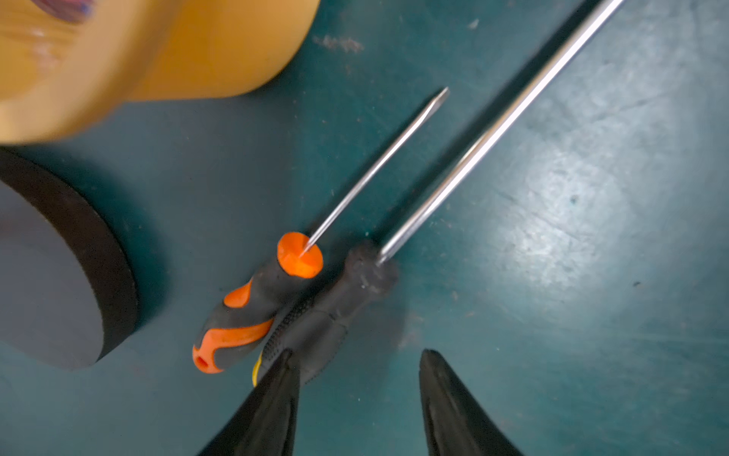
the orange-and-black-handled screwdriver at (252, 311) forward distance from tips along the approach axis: 1.6 cm
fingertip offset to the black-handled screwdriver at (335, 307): left: 1.0 cm / up: 1.6 cm / forward: 1.2 cm
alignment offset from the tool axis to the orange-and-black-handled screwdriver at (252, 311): left: 4.5 cm / up: 1.0 cm
